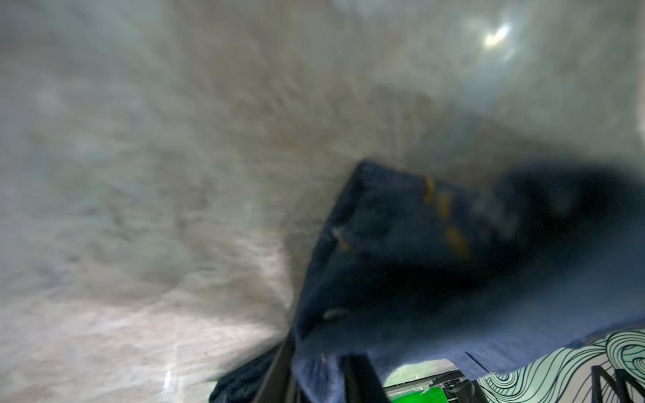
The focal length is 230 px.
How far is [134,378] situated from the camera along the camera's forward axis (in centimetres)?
8.3

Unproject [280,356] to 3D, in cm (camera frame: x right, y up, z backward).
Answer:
(-1.3, -4.7, -7.4)

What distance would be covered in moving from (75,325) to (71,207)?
0.118 ft

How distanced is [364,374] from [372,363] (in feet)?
0.134

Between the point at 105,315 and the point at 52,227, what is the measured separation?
0.089ft

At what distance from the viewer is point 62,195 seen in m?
0.038

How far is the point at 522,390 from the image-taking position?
67.7cm

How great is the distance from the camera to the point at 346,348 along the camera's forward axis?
0.258 ft

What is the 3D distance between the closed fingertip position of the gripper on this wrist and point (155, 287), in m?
0.066

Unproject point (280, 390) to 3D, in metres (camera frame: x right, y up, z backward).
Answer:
(-0.011, -0.048, -0.062)

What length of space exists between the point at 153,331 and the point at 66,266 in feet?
0.100

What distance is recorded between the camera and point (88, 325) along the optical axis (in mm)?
56

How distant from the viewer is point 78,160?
36 mm

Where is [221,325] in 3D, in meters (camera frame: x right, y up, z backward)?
(-0.031, -0.036, -0.071)

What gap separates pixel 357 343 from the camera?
0.269 feet

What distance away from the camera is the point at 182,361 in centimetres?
8.3

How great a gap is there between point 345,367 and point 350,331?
0.013 meters

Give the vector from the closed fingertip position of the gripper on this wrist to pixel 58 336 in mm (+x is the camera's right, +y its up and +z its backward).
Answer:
(-64, 20, 40)

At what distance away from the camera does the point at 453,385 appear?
21.73 inches
